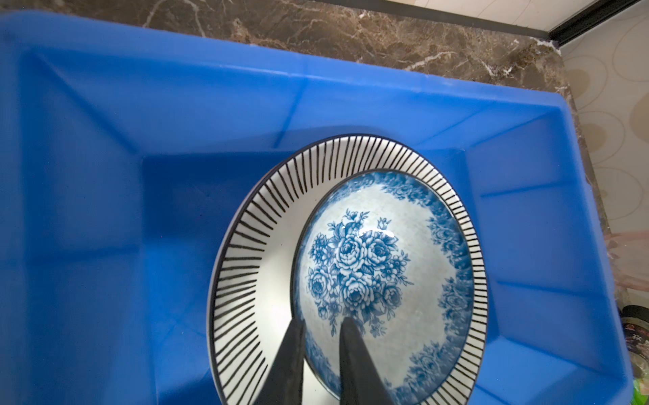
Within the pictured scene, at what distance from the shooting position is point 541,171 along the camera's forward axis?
8.64 inches

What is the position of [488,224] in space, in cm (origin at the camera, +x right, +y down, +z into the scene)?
(19.6, 2.5, 26.6)

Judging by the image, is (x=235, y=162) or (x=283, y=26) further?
(x=283, y=26)

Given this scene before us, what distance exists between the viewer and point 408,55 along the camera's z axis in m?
0.278

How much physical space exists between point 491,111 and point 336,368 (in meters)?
0.210

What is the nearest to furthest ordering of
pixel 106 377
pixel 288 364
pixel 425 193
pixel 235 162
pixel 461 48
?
pixel 288 364 < pixel 106 377 < pixel 425 193 < pixel 235 162 < pixel 461 48

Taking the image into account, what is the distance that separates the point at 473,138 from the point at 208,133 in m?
0.259

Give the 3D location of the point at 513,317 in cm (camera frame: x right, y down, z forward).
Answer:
(21.3, 11.9, 25.2)

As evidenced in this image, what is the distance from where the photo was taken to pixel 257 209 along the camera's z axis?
12.9 cm

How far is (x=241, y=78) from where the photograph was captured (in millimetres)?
100

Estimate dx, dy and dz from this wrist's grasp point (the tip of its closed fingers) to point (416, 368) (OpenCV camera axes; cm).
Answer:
(5.7, 4.1, 4.1)

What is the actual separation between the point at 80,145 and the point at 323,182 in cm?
12.3

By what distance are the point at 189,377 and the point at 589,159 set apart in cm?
67.8

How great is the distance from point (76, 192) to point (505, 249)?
1.139ft

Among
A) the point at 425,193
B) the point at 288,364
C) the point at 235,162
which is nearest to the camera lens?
the point at 288,364

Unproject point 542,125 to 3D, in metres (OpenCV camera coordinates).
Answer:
(0.210, -0.069, 0.216)

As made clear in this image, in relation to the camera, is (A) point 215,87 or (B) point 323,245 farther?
(B) point 323,245

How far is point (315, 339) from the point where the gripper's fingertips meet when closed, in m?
0.037

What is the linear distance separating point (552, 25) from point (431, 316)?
63.6 cm

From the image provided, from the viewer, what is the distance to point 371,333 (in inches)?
5.98

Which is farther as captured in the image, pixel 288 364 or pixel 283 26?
pixel 283 26

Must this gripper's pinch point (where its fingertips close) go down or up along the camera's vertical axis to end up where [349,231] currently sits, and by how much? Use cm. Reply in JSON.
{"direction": "up", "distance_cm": 3.1}

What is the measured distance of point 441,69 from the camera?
0.298m

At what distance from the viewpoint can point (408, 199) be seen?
0.486 ft

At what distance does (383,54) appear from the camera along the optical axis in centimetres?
26.2

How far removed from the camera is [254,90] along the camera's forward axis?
0.109 metres

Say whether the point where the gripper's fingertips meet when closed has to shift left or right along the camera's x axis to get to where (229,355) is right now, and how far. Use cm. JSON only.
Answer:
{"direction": "left", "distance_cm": 4.6}
